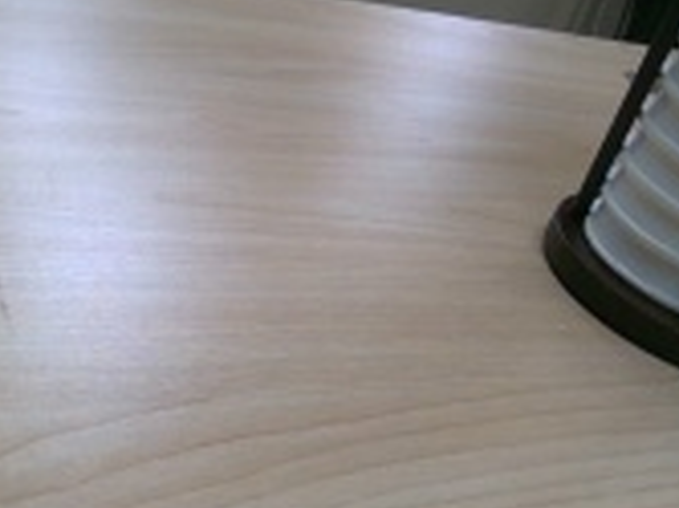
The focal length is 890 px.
How far back from the lens is the spot at <376, 290>, in cm? -> ~27.3 cm
How far does the camera sit from the spot at <30, 282>, in cm? -> ~22.4 cm
Under 30 cm from the camera, the spot at <160, 319>? -> yes
the depth at the spot at <559, 310>, in cm? -> ~29.6 cm
Let me check the distance from the spot at <30, 282> to the spot at <559, 310>. Use cm. -> ~16.8 cm
How far is the spot at <237, 351> from where the picture was taken, in cm? -> ~22.7 cm
